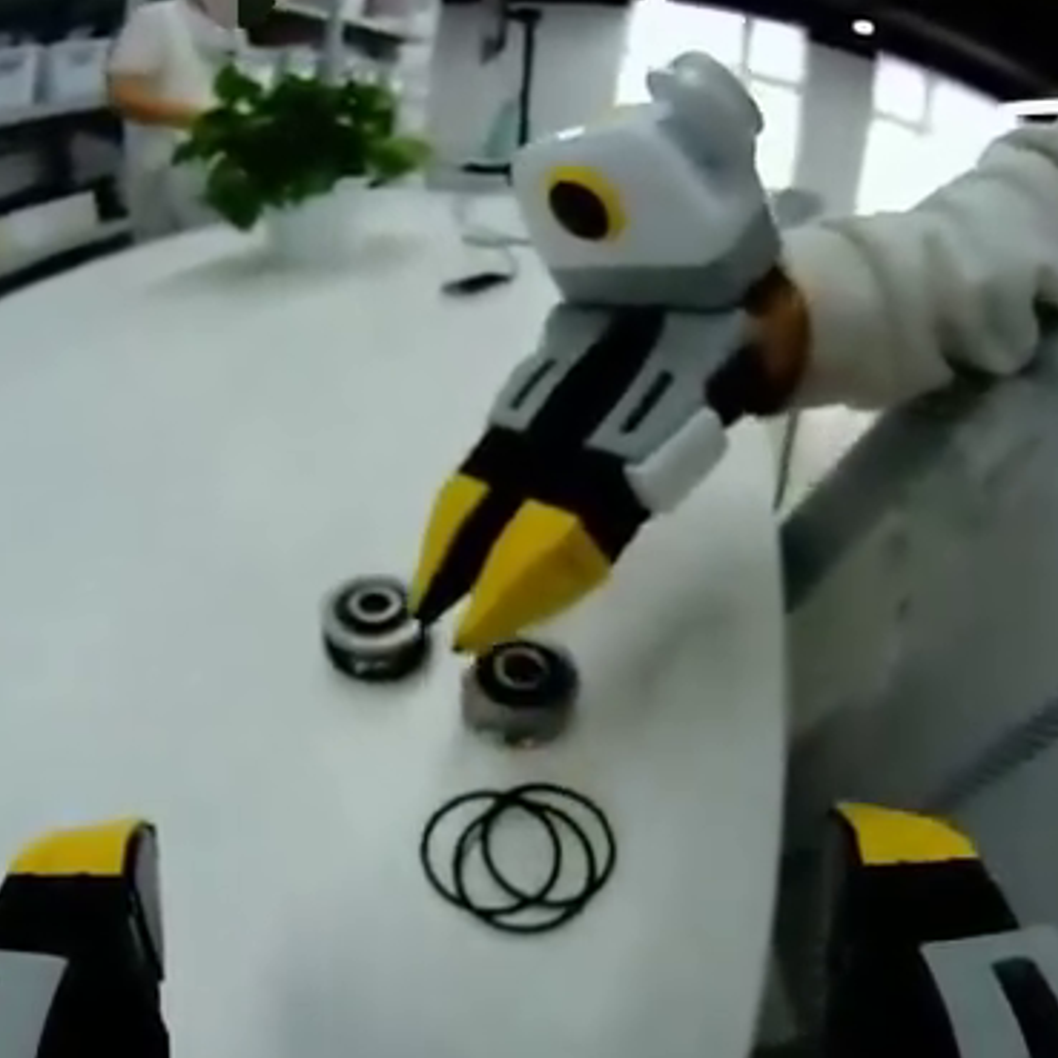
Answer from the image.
(1) For a 0.02 m opening, is the small metal wheel at x=371, y=635 narrow enough?
Solution: Nope
(2) The small metal wheel at x=371, y=635 or the leafy green plant at x=276, y=141: which one is nearer the camera?
Solution: The small metal wheel
